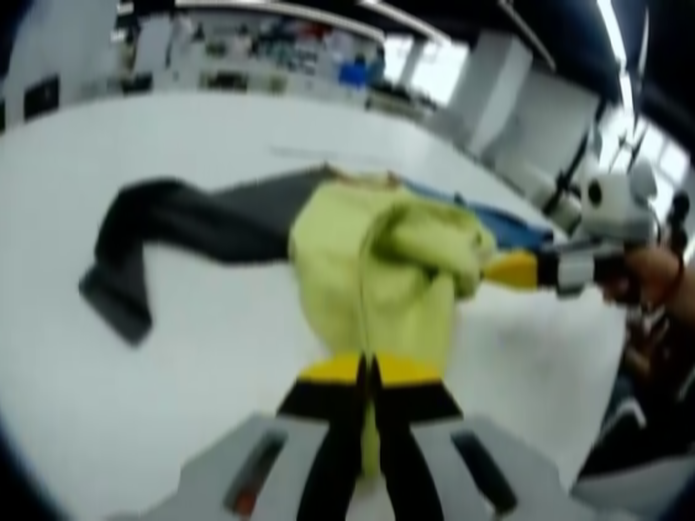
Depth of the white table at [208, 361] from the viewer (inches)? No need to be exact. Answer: Around 5 inches.
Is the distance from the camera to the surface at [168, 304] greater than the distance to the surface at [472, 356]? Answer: No.
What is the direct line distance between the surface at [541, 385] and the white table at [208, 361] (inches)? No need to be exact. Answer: Around 11 inches.
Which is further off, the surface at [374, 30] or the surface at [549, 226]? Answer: The surface at [374, 30].
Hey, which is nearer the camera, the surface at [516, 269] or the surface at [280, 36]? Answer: The surface at [516, 269].
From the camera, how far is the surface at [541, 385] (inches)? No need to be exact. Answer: Around 7 inches.
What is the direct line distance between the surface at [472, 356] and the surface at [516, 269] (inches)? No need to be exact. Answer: Around 3 inches.
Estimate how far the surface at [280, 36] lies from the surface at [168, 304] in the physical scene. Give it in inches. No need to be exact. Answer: Around 244 inches.
